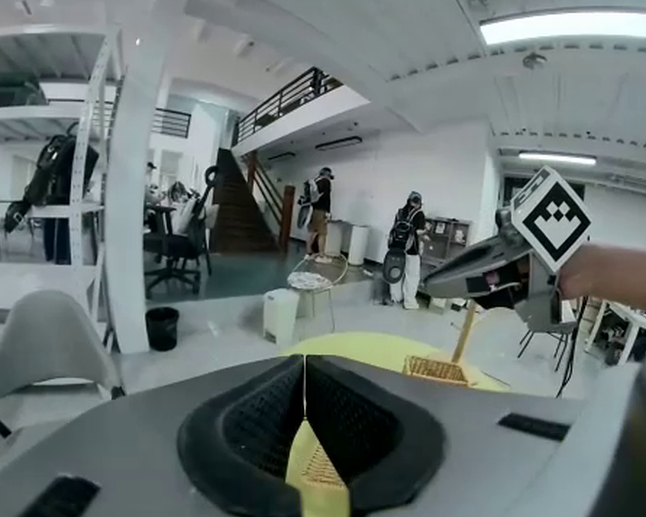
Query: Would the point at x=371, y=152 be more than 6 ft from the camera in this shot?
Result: yep
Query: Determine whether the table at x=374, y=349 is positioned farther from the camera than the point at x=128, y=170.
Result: nope
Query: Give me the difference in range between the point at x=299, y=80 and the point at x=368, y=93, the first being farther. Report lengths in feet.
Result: 5.1
